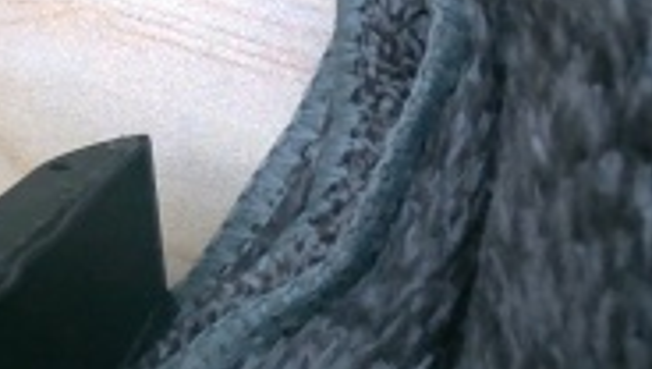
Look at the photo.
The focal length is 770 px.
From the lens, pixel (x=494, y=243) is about 63 mm away.
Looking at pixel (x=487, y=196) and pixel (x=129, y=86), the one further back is pixel (x=129, y=86).
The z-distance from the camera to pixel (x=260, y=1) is 119 mm.
